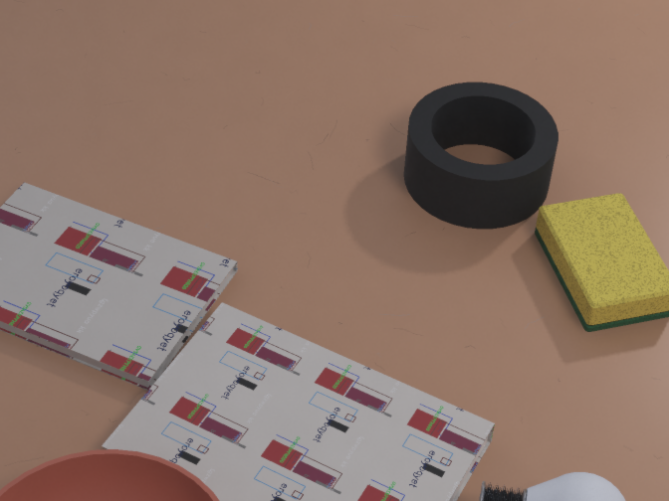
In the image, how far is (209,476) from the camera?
80.6 centimetres

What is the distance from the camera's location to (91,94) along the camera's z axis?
3.528 feet

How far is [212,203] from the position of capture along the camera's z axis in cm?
99.5

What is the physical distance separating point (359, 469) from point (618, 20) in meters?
0.54

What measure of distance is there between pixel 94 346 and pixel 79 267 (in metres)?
0.07

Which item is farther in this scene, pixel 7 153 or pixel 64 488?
pixel 7 153

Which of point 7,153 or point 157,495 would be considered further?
point 7,153

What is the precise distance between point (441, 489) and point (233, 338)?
0.17 meters

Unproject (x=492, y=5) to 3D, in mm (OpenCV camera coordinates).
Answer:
(136, -211, 1178)

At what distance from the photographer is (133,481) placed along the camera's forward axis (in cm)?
78.5

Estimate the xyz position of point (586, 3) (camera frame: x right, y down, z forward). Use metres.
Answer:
(0.219, -0.214, 1.185)

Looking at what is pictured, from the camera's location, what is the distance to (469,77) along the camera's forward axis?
110.8 centimetres

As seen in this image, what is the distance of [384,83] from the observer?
1099 mm

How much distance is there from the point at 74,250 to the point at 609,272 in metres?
0.36

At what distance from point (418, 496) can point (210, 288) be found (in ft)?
0.70

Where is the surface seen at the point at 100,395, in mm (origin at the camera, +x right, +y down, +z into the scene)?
(-148, 91, 870)

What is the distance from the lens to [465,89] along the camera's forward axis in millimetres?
1020

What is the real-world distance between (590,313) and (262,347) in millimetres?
219

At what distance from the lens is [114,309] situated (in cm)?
90.6

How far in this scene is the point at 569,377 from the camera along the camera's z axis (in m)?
0.89
